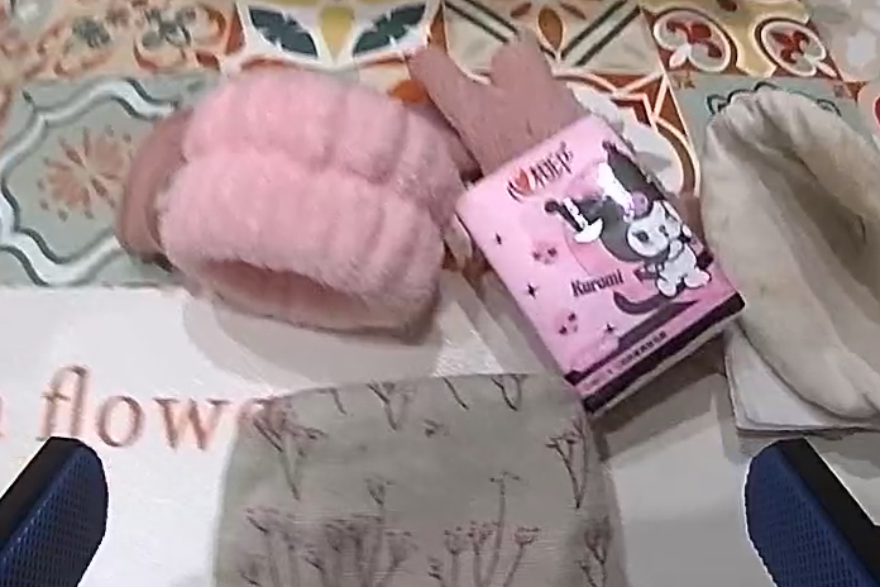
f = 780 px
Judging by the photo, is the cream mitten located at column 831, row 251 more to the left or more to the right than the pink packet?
right
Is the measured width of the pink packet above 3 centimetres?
yes
